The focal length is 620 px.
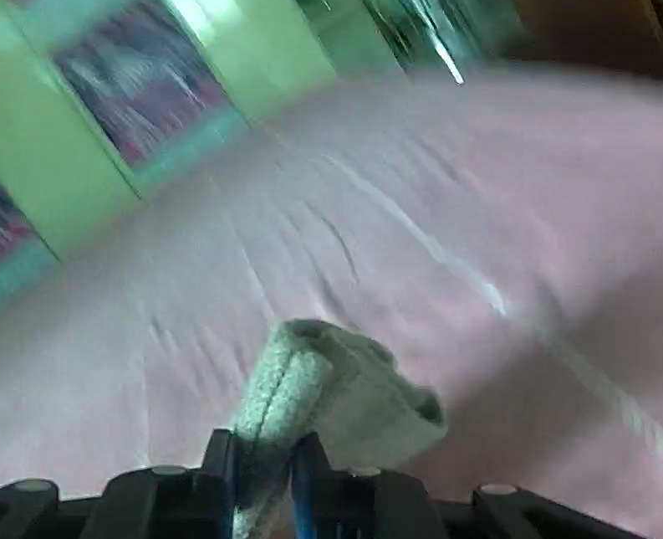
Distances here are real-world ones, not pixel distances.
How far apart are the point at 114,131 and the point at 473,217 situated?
1.609 metres

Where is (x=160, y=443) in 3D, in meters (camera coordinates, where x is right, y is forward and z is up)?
(-0.132, 0.459, -0.135)

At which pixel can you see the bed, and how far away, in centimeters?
(615, 230), 36.4 centimeters

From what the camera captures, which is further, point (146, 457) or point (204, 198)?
point (204, 198)

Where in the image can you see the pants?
[313,387]

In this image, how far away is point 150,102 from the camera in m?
1.832

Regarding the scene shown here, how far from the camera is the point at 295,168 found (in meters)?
0.847

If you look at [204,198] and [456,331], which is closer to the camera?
[456,331]

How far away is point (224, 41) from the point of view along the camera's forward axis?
1837mm

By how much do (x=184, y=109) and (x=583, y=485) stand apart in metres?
1.822

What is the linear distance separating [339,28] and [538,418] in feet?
6.808

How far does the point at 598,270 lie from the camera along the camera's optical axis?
34.4 cm

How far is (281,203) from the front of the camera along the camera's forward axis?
0.759m

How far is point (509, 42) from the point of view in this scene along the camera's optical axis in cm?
304.3

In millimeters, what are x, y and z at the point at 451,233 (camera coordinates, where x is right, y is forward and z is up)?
(93, 473, 28)

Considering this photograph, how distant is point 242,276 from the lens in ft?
2.097

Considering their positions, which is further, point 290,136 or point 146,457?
point 290,136

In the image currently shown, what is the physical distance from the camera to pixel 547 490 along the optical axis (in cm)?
24.8

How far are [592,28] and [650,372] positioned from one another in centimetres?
242.8
